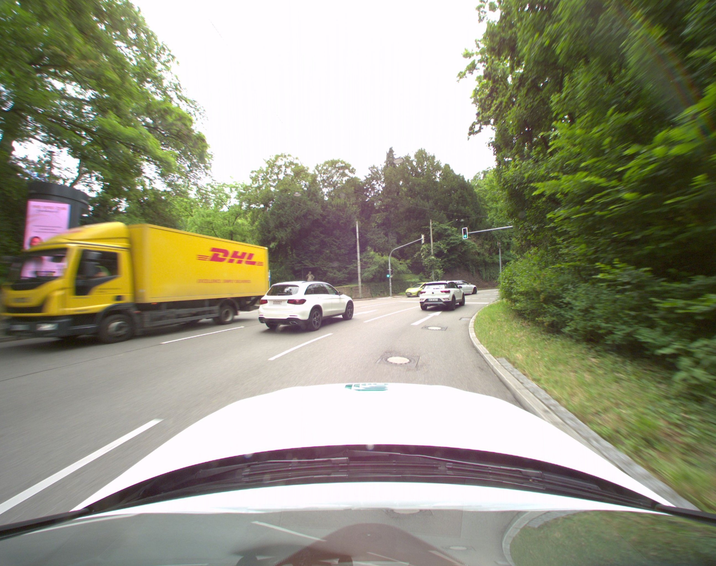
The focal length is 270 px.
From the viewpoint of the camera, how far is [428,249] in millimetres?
37489

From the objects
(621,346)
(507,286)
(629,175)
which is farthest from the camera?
(507,286)

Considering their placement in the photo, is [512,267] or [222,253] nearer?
[512,267]

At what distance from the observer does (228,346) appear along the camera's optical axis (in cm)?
650

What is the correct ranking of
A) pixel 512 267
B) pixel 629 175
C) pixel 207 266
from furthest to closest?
pixel 207 266 > pixel 512 267 > pixel 629 175

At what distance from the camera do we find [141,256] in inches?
304

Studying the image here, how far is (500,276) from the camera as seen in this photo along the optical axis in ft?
28.7

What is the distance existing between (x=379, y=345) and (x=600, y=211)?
193 inches

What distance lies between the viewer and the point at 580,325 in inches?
183

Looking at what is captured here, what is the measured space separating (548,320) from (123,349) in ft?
31.1

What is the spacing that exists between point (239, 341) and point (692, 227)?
8398mm

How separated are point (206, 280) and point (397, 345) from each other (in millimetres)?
7117

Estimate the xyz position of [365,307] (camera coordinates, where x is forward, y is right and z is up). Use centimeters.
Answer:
(1753, 13, -168)

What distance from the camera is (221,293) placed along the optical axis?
1001 centimetres

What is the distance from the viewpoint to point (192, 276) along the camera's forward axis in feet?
29.2

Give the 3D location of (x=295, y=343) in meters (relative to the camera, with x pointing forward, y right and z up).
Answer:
(6.74, -1.70, -1.55)

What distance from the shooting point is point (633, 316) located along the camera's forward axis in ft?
12.6

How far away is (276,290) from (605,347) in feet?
24.9

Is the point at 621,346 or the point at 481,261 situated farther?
the point at 481,261

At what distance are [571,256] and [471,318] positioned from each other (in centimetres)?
566

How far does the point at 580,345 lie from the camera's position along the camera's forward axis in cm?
468

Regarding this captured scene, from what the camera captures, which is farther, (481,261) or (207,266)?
(481,261)

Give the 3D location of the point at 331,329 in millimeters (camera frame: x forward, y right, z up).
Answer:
(9023, -1061, -1591)
